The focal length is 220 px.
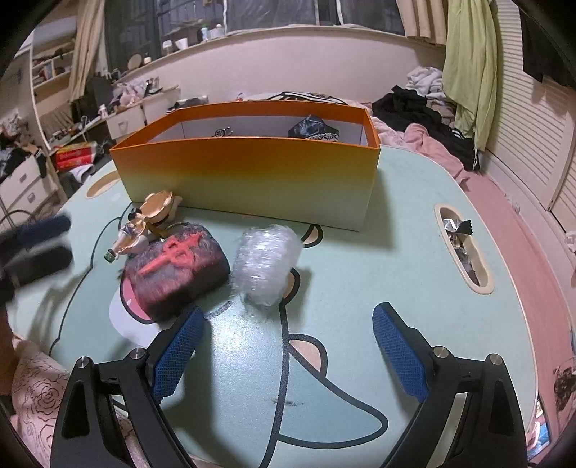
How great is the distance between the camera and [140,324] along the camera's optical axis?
112 mm

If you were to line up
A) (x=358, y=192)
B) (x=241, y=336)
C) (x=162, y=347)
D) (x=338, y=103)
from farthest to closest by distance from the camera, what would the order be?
(x=338, y=103) > (x=358, y=192) > (x=241, y=336) > (x=162, y=347)

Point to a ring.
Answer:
(151, 219)

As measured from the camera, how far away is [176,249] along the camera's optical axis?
0.378ft

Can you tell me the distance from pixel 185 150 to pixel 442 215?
0.771 ft

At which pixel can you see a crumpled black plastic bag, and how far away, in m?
(313,130), 0.201 m

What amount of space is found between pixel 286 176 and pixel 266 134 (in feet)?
0.445

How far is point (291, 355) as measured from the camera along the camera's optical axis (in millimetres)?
104

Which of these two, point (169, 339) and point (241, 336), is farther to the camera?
point (241, 336)

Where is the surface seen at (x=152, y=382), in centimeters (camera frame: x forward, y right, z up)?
(5.6, -4.7, -4.8)

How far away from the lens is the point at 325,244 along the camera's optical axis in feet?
0.507

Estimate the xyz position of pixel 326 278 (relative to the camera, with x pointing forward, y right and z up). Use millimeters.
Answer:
(135, 24, -21)

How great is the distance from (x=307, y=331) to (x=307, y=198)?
8.9 cm

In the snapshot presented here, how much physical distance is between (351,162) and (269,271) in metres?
0.081

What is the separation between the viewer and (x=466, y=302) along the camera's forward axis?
113mm

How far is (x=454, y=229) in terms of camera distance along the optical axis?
0.530 ft

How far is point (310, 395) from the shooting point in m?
0.089

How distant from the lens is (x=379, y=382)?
0.293ft

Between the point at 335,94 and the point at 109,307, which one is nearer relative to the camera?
the point at 109,307
